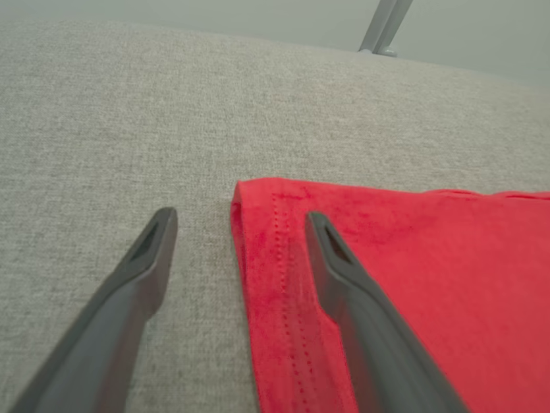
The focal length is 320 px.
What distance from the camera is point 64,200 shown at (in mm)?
111

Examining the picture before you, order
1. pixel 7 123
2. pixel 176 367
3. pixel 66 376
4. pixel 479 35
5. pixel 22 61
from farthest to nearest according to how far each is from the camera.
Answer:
pixel 479 35
pixel 22 61
pixel 7 123
pixel 176 367
pixel 66 376

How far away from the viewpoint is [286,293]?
0.106 m

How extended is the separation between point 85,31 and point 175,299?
0.192 meters

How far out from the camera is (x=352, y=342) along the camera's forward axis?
0.236ft

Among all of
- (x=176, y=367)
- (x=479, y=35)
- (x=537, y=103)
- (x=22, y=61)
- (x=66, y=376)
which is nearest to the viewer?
(x=66, y=376)

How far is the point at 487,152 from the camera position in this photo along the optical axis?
0.647 ft

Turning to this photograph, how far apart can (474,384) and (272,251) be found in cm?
7.4

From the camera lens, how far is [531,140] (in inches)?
8.71

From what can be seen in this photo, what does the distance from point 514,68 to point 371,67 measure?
0.627 meters

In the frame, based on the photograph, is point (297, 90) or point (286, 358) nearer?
point (286, 358)

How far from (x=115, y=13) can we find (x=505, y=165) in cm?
49.8

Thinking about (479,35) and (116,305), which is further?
(479,35)

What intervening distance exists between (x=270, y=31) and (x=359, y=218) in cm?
47.7

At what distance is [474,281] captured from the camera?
5.13 inches

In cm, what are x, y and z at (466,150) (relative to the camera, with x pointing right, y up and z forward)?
(10.6, 3.1, 19.2)

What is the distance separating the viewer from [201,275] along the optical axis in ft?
0.352

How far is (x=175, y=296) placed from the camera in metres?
0.101

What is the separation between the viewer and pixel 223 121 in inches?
6.26

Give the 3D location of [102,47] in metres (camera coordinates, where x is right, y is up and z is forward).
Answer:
(-0.105, 0.098, 0.182)

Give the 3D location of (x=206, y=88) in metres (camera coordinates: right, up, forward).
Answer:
(-0.038, 0.066, 0.174)

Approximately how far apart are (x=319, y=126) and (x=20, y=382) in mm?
162

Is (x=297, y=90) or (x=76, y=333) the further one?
(x=297, y=90)
